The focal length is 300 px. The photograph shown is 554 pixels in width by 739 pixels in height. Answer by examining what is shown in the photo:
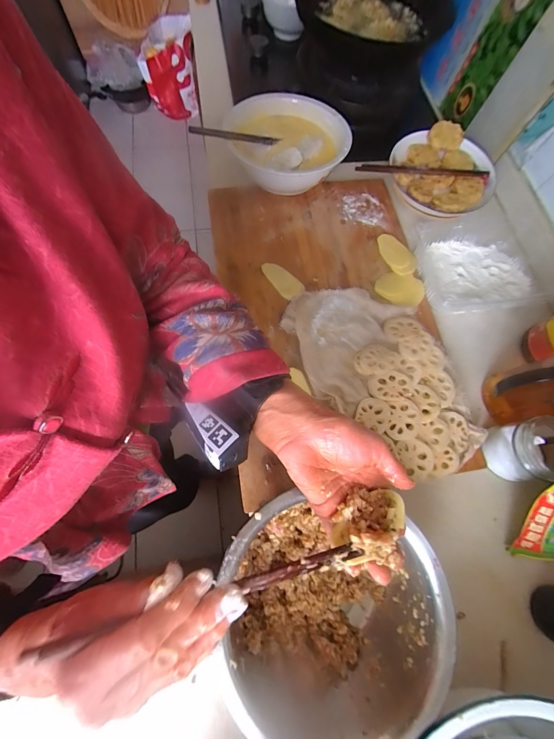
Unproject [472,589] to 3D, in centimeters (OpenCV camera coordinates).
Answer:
(26.4, 29.8, 40.7)

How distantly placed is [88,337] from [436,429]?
1.438 feet

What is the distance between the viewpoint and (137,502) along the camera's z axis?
0.386 metres

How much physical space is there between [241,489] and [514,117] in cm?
86.2

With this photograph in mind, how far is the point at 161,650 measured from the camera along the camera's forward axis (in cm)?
17.5

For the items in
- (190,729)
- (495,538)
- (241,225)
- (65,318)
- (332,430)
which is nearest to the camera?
(65,318)

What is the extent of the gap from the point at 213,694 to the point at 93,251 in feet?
1.568

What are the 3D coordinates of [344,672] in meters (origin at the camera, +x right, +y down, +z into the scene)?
(0.076, 0.343, 0.339)

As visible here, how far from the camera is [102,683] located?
16.2 centimetres

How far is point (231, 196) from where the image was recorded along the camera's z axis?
1.838ft

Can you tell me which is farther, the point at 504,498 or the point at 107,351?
the point at 504,498

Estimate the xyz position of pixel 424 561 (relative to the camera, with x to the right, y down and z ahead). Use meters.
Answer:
(0.155, 0.200, 0.315)

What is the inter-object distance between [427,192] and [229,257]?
1.326 ft

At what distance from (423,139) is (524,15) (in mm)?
245

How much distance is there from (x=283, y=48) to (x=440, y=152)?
0.498 metres

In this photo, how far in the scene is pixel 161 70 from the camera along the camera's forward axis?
5.608 feet

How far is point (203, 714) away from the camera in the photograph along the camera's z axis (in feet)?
1.121

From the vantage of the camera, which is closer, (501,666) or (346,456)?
(346,456)

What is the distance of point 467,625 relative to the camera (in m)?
0.387

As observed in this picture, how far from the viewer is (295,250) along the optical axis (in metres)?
0.537

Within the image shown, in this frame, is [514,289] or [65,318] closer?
[65,318]

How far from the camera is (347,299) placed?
511mm

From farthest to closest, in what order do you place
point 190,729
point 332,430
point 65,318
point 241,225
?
1. point 241,225
2. point 190,729
3. point 332,430
4. point 65,318
